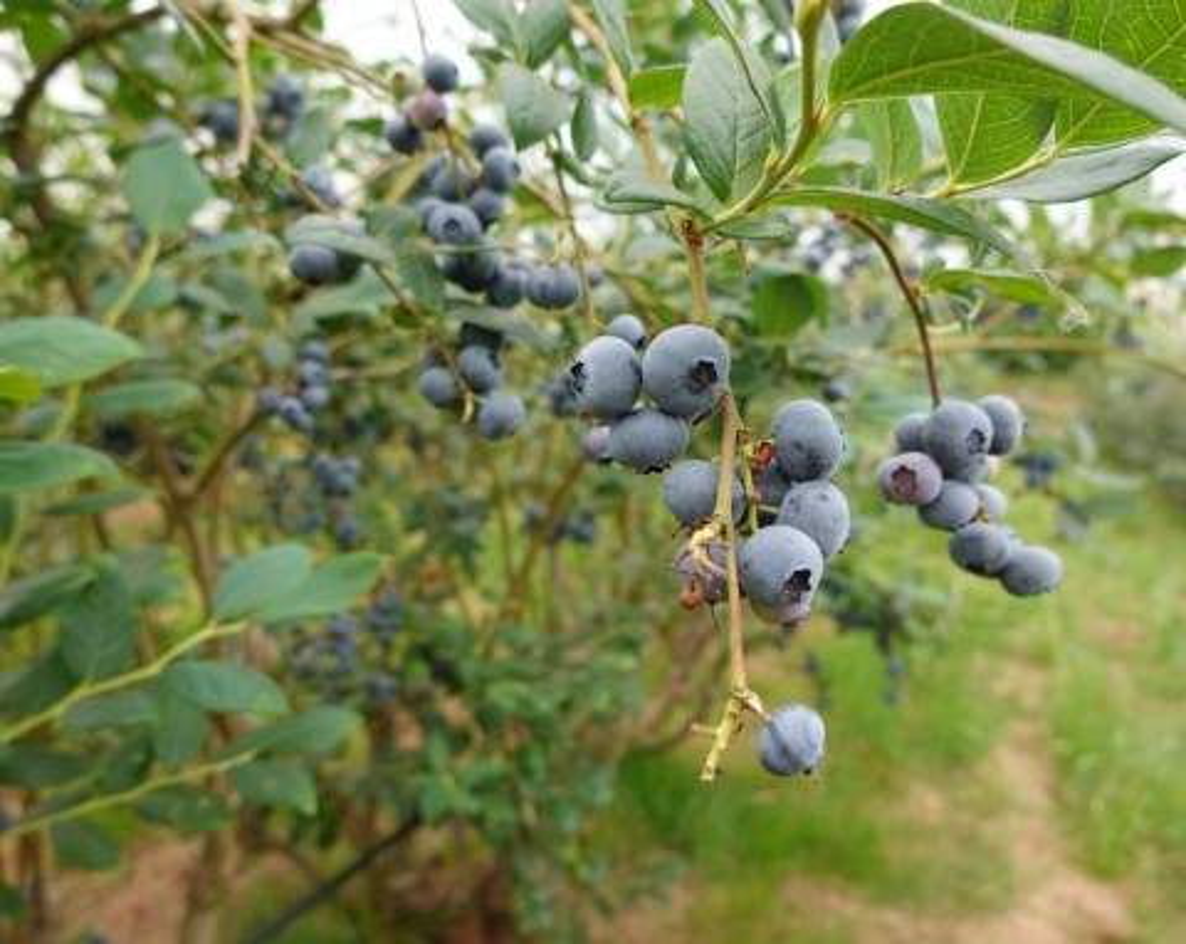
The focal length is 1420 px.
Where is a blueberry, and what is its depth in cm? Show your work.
Pixel: (685, 369)
Endpoints: (680, 416), (693, 324)
Apparent span = sqrt((693 - 680)^2 + (416 - 324)^2) = 93 px
Actual span ≈ 1.6 cm
Distance from the camera = focal length * actual span / apparent span = 1420 * 1.6 / 93 = 24.4 cm
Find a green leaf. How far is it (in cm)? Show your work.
Pixel: (903, 213)
Endpoints: (767, 198), (1029, 263)
Apparent span = sqrt((1029 - 767)^2 + (263 - 198)^2) = 270 px
Actual span ≈ 4.6 cm
Distance from the camera = focal length * actual span / apparent span = 1420 * 4.6 / 270 = 24.2 cm
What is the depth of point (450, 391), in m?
0.350
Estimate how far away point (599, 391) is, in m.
0.255
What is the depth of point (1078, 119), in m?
0.251
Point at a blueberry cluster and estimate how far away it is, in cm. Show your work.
Pixel: (962, 490)
Endpoints: (925, 413), (1026, 594)
Apparent span = sqrt((1026 - 925)^2 + (594 - 413)^2) = 207 px
Actual span ≈ 4.7 cm
Distance from the camera = focal length * actual span / apparent span = 1420 * 4.7 / 207 = 32.2 cm
